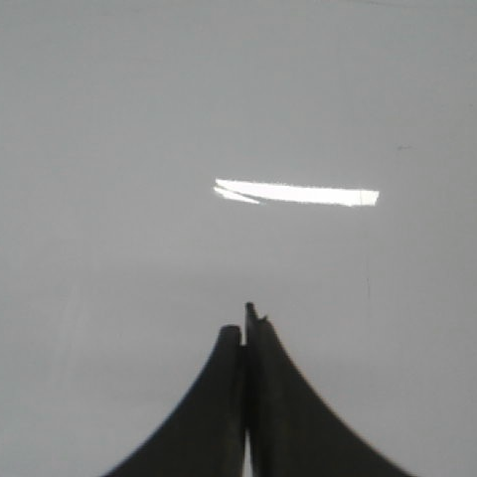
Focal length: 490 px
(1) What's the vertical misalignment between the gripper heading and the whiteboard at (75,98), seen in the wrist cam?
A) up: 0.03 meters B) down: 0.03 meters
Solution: A
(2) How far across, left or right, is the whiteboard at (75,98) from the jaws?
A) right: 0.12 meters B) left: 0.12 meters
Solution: B
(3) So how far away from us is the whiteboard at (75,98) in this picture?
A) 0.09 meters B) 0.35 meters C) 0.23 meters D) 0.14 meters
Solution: B
